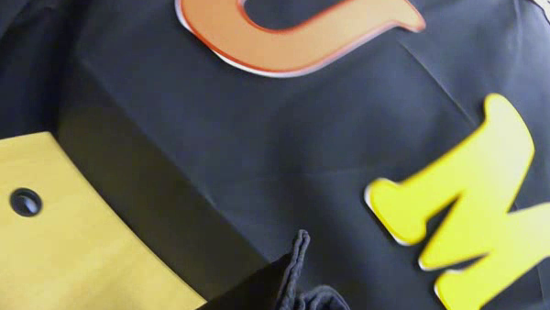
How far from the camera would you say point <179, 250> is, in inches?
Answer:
18.0 in
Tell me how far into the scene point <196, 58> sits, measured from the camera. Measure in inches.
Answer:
15.9 in
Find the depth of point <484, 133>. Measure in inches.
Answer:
14.6 in
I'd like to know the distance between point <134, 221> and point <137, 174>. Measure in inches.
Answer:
4.0 in
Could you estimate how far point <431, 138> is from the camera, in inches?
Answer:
15.0 in
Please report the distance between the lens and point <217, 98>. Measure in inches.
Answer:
15.9 in
